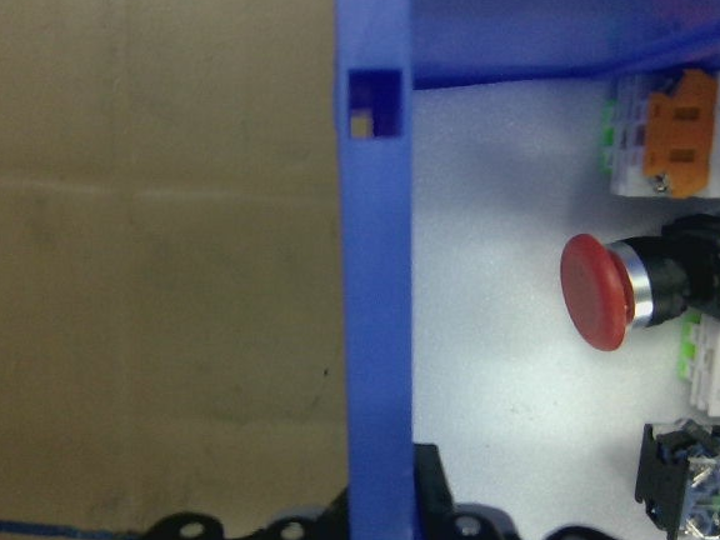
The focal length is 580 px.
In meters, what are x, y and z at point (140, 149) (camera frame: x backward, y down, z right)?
(-0.323, -0.067, -0.123)

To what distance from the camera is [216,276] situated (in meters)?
0.34

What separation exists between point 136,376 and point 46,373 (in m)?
0.06

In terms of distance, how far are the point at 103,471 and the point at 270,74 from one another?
0.27 metres

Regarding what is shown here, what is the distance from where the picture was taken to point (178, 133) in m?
0.32

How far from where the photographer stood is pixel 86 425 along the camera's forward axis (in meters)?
0.36

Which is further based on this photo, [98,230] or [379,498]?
[98,230]

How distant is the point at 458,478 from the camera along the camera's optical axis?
22.6cm

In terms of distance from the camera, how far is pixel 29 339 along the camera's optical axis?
13.77 inches

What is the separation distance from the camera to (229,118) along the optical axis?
0.32 meters

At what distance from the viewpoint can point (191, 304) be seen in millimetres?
343

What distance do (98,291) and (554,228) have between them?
0.868 ft

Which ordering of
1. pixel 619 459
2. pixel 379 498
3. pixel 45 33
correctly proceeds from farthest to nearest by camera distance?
pixel 45 33
pixel 619 459
pixel 379 498

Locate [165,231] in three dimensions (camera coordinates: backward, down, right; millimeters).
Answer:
(-333, -22, -112)

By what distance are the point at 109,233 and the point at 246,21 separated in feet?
0.47

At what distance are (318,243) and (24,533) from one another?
0.28 metres

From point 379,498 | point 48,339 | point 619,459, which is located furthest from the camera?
point 48,339

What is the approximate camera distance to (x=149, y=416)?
0.36 metres

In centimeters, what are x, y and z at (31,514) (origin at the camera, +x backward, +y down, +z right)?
(-37.8, 16.1, -21.6)

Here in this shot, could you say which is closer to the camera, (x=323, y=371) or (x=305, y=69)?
(x=305, y=69)

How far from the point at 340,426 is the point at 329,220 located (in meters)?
0.13

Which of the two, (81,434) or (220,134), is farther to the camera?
(81,434)

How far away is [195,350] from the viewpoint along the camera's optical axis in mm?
349
